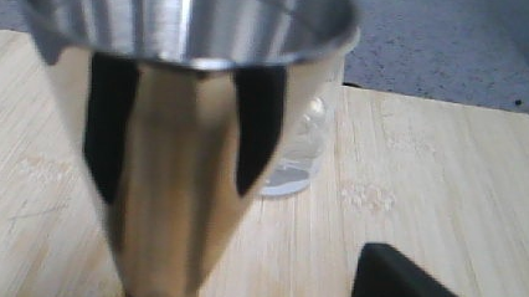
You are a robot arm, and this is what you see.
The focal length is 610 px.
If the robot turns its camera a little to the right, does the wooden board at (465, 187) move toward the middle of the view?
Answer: Yes.
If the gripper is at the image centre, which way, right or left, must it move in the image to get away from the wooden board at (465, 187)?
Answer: Left.
